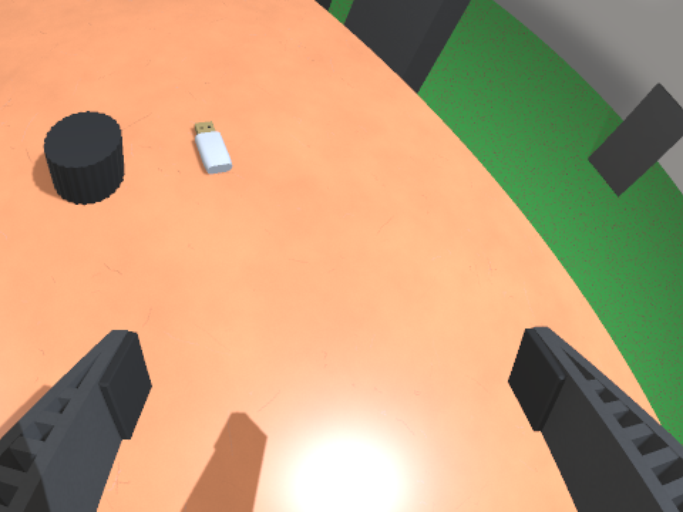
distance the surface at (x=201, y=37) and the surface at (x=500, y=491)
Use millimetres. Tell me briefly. Roughly 403 millimetres.
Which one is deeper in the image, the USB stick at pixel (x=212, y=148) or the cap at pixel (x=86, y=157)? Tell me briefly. The USB stick is farther.
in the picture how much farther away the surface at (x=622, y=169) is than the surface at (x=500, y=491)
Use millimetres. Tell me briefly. Around 2093 millimetres, I think.
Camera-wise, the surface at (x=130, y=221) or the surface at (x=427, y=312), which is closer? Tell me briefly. Closer: the surface at (x=130, y=221)
